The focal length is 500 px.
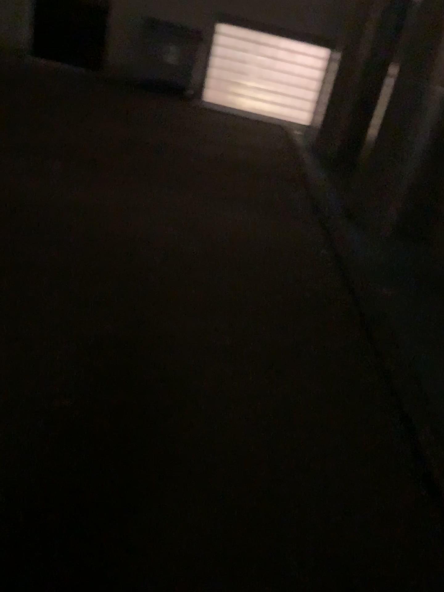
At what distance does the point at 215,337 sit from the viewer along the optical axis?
8.75ft

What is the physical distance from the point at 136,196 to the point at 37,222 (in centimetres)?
110

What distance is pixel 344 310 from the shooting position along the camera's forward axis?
319 centimetres

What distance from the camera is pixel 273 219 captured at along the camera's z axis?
4578mm

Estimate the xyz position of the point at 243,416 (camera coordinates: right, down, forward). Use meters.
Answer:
(0.09, 0.55, 2.15)

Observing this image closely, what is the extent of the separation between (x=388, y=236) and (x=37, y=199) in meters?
3.11

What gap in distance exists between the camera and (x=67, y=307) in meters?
2.67

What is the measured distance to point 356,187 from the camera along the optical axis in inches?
194

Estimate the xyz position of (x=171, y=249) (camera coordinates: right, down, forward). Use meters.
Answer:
(-0.36, -0.29, 3.60)

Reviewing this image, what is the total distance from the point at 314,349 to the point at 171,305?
854 mm

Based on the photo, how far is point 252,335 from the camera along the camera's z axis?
9.04 feet

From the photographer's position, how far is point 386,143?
455 centimetres

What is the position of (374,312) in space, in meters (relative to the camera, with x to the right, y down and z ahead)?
(0.99, 0.15, 3.22)

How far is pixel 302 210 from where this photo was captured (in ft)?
16.3

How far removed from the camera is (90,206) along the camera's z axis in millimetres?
4062
